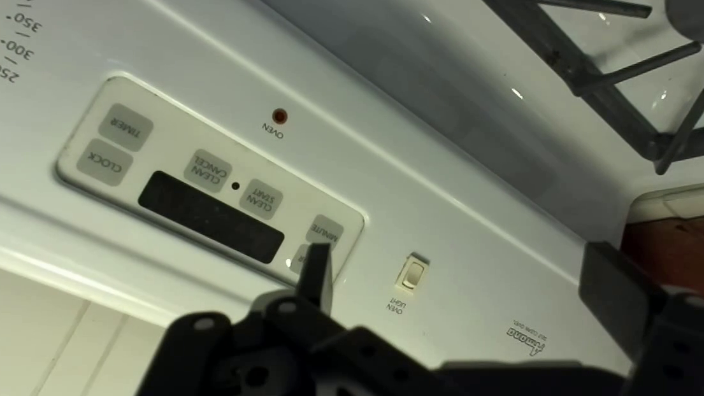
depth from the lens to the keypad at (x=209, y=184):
0.232 m
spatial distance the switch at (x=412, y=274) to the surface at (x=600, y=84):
0.185 m
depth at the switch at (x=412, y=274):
0.280 m
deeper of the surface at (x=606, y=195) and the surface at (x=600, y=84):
the surface at (x=606, y=195)
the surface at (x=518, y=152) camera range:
0.408 m
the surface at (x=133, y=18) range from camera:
0.208 m
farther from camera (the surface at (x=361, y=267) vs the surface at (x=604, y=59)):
the surface at (x=604, y=59)
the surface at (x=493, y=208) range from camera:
0.301 m
